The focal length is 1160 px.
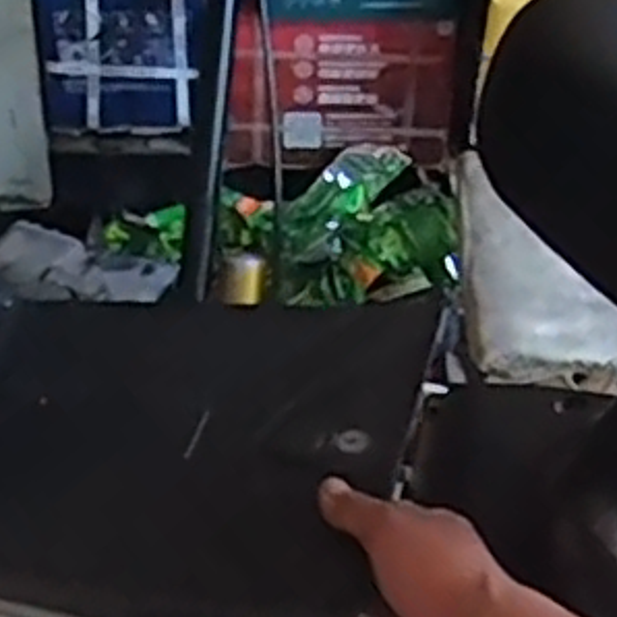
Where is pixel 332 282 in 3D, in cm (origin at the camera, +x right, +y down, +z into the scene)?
(2.7, -3.0, 132.2)

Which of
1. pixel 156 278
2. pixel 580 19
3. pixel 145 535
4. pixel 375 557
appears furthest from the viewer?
pixel 156 278

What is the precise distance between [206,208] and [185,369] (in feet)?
1.848

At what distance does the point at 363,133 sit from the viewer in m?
1.373

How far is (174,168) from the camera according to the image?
4.624 ft

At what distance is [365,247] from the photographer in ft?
4.265

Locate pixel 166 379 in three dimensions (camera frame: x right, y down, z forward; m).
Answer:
(-0.092, 0.046, 0.768)

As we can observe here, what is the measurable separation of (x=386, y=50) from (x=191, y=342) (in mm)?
632

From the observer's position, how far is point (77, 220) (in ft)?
4.724

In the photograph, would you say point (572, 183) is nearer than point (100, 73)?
Yes

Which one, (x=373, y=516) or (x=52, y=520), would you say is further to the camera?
(x=52, y=520)

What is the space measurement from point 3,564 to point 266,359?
8.17 inches

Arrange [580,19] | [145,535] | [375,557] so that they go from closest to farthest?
[580,19], [375,557], [145,535]

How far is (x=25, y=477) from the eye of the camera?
0.775m

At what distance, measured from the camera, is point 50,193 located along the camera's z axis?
142.1 cm

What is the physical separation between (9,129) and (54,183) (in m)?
0.086

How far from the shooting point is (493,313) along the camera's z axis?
3.151 ft

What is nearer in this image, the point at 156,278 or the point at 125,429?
the point at 125,429

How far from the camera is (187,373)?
76.6 centimetres

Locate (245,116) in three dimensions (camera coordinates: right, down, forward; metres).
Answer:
(-0.073, -0.222, 1.338)

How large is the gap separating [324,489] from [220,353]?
0.512 feet

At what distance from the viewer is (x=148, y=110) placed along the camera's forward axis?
1.371m

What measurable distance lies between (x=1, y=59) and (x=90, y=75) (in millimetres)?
100
